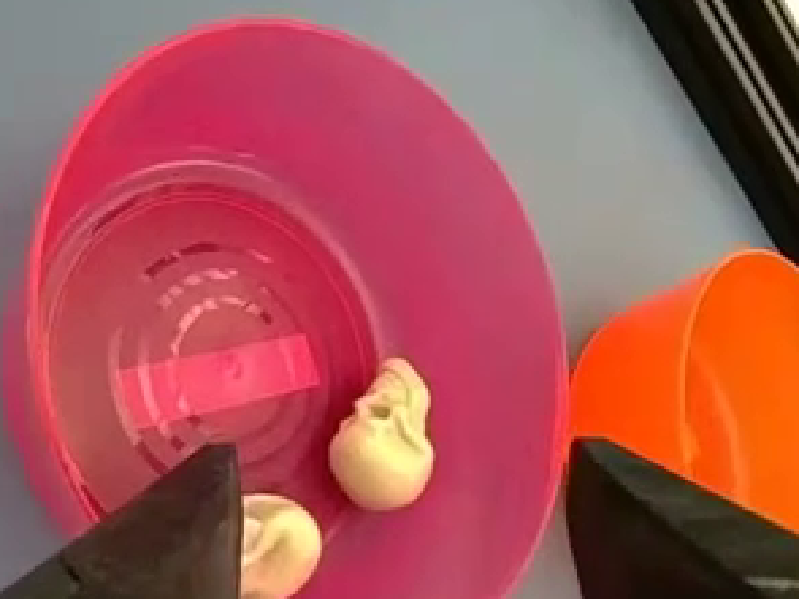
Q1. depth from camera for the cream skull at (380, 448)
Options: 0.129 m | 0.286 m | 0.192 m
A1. 0.192 m

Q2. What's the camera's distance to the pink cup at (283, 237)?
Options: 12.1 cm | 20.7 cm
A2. 20.7 cm

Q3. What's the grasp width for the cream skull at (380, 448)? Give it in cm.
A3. 1.9 cm

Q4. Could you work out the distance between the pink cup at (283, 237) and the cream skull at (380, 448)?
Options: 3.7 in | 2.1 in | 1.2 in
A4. 2.1 in

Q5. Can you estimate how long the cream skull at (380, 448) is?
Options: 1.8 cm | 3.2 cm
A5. 3.2 cm

